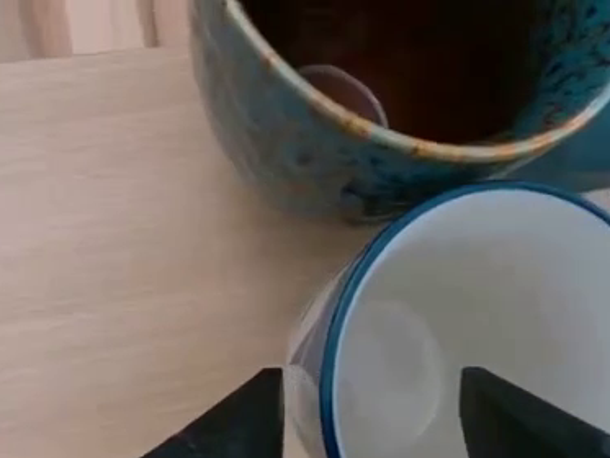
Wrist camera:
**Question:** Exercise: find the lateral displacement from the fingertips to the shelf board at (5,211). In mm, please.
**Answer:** Left: 126 millimeters.

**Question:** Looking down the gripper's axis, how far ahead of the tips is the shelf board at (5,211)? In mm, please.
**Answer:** 90 millimeters.

